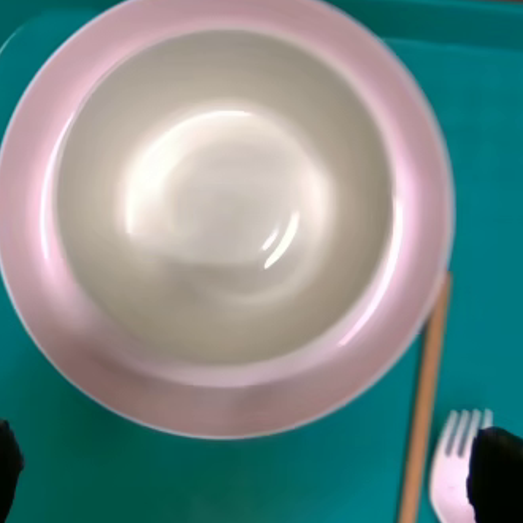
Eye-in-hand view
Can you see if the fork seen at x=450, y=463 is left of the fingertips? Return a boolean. False
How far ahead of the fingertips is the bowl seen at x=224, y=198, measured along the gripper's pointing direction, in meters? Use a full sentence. Depth-wise, along the approach, the bowl seen at x=224, y=198 lies in front of the fingers by 0.143 m.
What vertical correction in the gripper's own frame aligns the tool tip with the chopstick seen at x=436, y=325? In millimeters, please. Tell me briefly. The gripper should go 50 mm down.
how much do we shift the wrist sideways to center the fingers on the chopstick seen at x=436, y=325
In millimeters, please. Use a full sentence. The side-to-side move that centers the gripper on the chopstick seen at x=436, y=325 is 84 mm right.
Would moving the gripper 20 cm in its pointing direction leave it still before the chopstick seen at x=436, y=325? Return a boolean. False
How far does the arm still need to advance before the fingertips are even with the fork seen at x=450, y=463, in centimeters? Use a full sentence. Looking down the gripper's axis, the fingertips are behind the fork seen at x=450, y=463 by 9.2 cm.
